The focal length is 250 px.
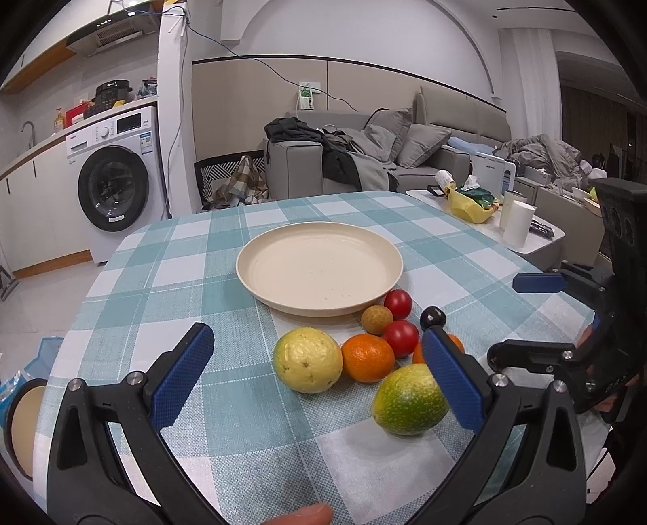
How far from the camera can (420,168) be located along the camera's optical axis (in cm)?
173.0

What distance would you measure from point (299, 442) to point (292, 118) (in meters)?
1.65

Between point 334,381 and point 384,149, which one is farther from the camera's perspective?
point 384,149

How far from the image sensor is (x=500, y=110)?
2.32 metres

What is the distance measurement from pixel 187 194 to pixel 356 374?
1.49 metres

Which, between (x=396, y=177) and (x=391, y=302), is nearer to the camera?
(x=391, y=302)

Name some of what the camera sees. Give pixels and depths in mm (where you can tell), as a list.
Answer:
- blue-and-white checked cloth (194, 263): 386 mm
- white side table (497, 218)
- empty cream plate (319, 266): 365 mm
- yellow guava (307, 360): 170 mm
- green guava (409, 399): 132 mm
- grey sofa (294, 169): 1345 mm

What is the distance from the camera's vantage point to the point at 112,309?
26.7 centimetres

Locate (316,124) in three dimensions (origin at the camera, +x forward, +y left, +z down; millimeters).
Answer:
(1769, -7, -1031)

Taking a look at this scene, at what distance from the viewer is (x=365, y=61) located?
68.70 inches

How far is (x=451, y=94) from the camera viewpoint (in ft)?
6.61

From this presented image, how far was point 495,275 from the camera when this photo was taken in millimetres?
337

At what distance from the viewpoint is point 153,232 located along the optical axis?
50.4 centimetres

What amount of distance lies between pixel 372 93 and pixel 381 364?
2375mm

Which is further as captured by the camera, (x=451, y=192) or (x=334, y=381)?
(x=451, y=192)

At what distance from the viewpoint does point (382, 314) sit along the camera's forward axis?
0.792ft

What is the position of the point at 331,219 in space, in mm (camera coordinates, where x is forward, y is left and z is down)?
(535, -34, -76)

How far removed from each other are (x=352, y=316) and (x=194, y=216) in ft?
1.64
